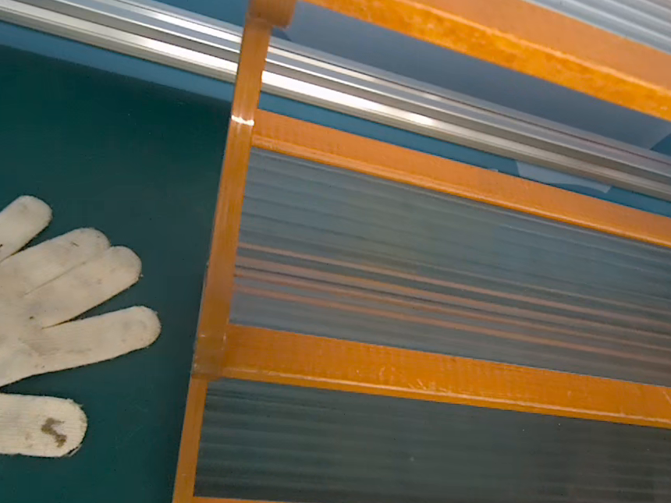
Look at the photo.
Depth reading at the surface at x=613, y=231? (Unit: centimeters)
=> 32.9 cm.
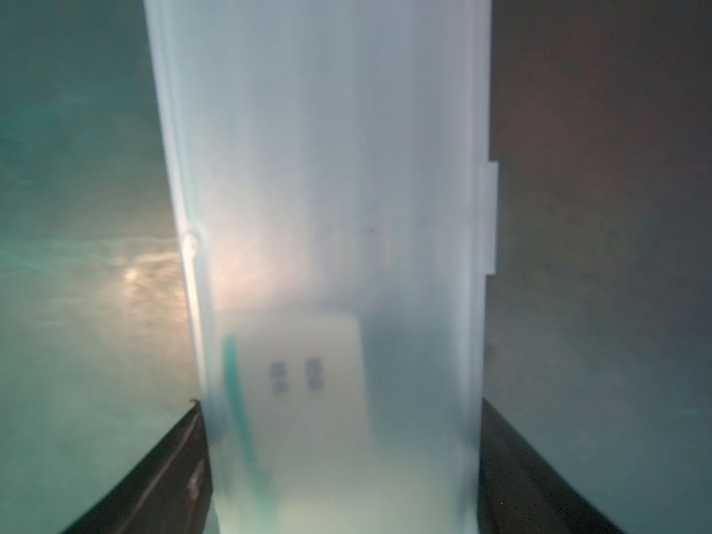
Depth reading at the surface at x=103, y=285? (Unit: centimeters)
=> 9.4 cm.
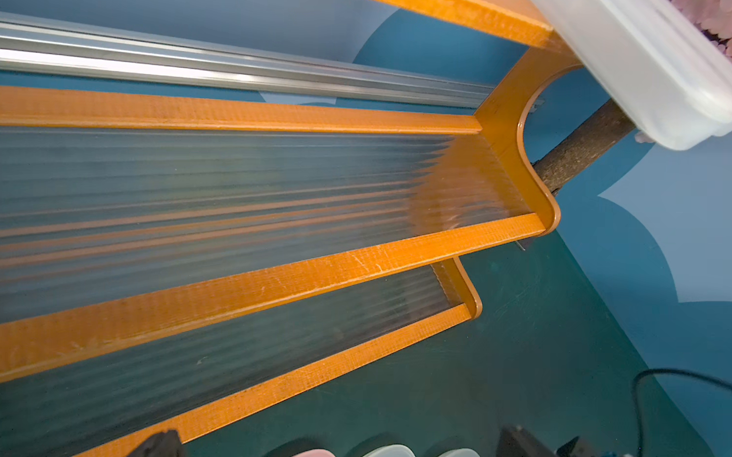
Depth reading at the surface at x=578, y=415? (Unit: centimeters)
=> 46.1 cm.
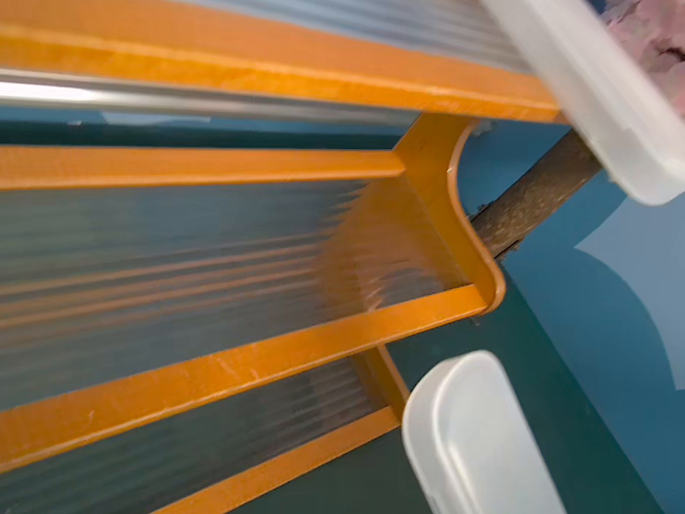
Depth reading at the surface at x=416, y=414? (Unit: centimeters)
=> 20.9 cm.
